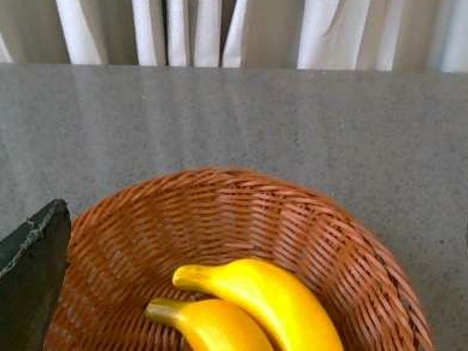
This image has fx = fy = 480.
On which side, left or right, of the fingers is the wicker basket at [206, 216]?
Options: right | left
left
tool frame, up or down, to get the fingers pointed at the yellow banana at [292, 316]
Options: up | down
down
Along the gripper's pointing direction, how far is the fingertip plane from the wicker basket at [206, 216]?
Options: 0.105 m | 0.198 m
0.198 m
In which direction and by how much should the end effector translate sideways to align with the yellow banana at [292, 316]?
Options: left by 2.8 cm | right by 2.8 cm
right by 2.8 cm
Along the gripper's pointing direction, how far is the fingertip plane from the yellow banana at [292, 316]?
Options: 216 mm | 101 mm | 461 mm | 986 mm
101 mm
